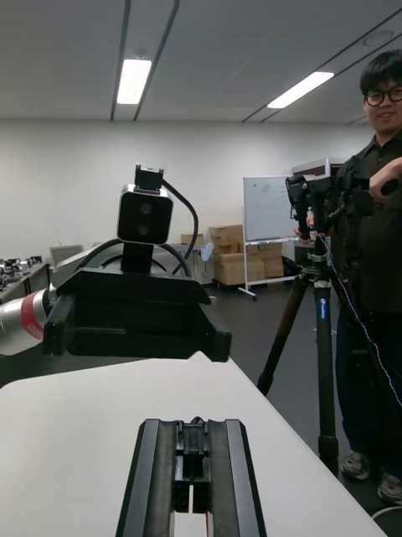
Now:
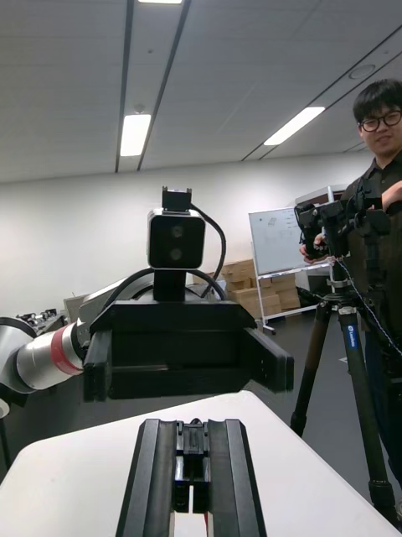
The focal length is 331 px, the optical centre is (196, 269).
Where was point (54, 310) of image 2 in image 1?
[39, 258]
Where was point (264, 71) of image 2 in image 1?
[276, 26]
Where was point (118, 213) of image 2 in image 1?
[110, 164]
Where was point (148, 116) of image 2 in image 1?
[149, 63]
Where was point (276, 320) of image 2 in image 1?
[259, 287]
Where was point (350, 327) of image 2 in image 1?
[322, 300]
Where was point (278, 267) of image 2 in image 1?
[266, 235]
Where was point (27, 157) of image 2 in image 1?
[17, 93]
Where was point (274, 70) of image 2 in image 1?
[286, 26]
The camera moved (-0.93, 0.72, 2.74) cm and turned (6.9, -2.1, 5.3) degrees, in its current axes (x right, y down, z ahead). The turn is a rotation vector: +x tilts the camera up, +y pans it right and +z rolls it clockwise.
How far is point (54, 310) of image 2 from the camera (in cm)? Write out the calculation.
In image 1: (39, 258)
Lens distortion: small
Corrected for the turn = (39, 258) rotated by (-6.9, 2.1, -5.3) degrees = (54, 312)
Parallax in y = 312 − 310 = 2 px, too small to triangulate
Depth by eye ≈ 466.2 cm
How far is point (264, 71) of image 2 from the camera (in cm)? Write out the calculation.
In image 1: (276, 26)
Lens distortion: small
Corrected for the turn = (276, 26) rotated by (-6.9, 2.1, -5.3) degrees = (263, 75)
Parallax in y = 75 − 71 = 4 px, too small to triangulate
Depth by eye ≈ 309.0 cm
